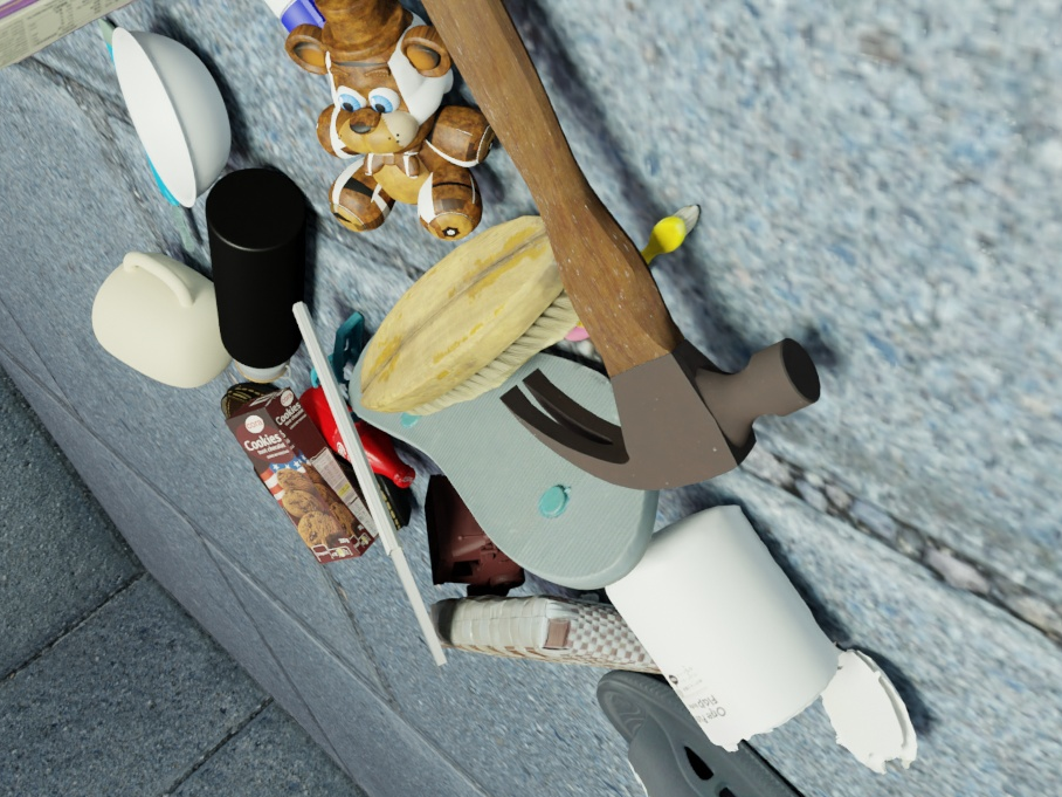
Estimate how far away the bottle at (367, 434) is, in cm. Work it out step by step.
Edges: (300, 398), (414, 479)
Actual size ≈ 10.9 cm
Apparent size = sqrt((414 - 300)^2 + (479 - 398)^2) = 140 px
Focal length ≈ 1070 px
Distance from the camera = focal length * actual size / apparent size = 1070 * 10.9 / 140 = 83.3 cm
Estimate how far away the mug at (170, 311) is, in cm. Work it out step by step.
Edges: (90, 319), (218, 319)
Actual size ≈ 10.7 cm
Apparent size = 218 - 90 = 128 px
Distance from the camera = focal length * actual size / apparent size = 1070 * 10.7 / 128 = 89.4 cm
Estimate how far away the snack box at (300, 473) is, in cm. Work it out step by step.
Edges: (240, 383), (360, 556)
Actual size ≈ 16.6 cm
Apparent size = sqrt((360 - 240)^2 + (556 - 383)^2) = 211 px
Distance from the camera = focal length * actual size / apparent size = 1070 * 16.6 / 211 = 84.2 cm
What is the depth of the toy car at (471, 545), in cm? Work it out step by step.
Edges: (430, 476), (521, 585)
Actual size ≈ 8.9 cm
Apparent size = sqrt((521 - 430)^2 + (585 - 476)^2) = 142 px
Distance from the camera = focal length * actual size / apparent size = 1070 * 8.9 / 142 = 67.1 cm
